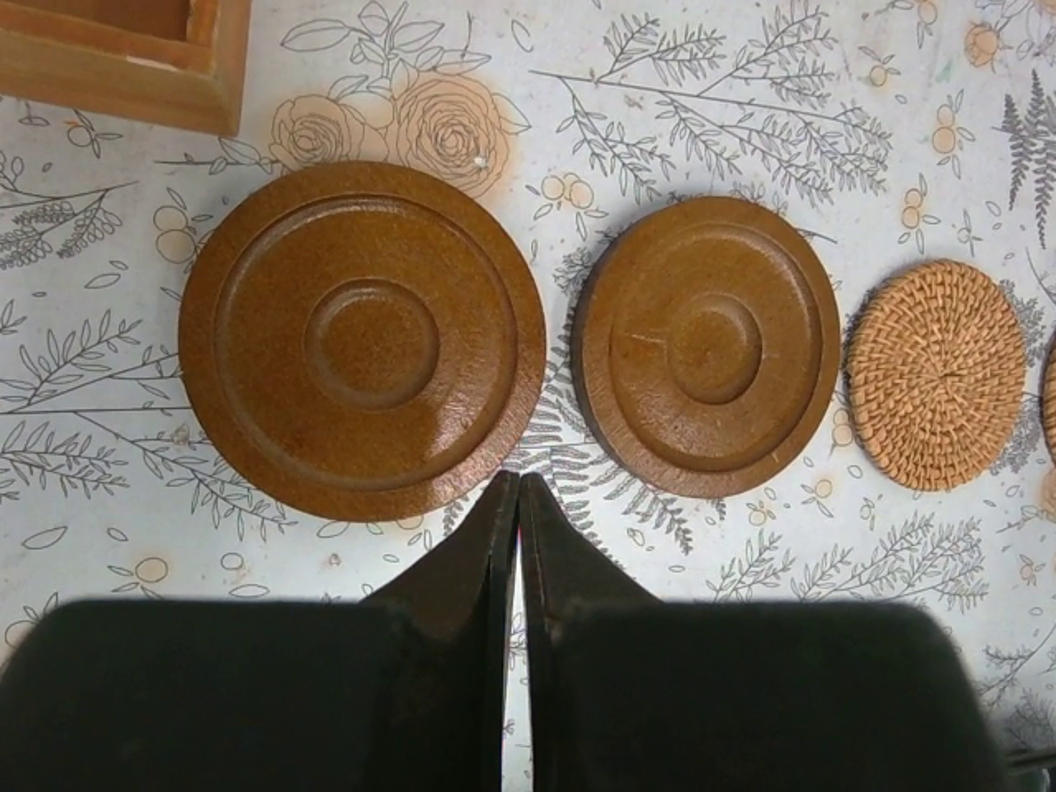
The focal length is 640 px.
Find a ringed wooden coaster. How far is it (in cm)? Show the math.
Location: (365, 337)
Endpoints: (180, 341), (543, 341)
Apparent size = 543 - 180 = 363 px
True size ~ 10.6 cm
Depth = focal length * true size / apparent size = 640 * 10.6 / 363 = 18.7 cm
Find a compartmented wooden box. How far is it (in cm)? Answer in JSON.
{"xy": [159, 61], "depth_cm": 13.9}
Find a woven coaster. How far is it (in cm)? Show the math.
Location: (936, 367)
Endpoints: (936, 261), (936, 489)
Apparent size = 489 - 261 = 228 px
True size ~ 9.8 cm
Depth = focal length * true size / apparent size = 640 * 9.8 / 228 = 27.5 cm
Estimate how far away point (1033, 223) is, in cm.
28.9
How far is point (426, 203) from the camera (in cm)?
19.5
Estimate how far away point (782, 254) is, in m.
0.237
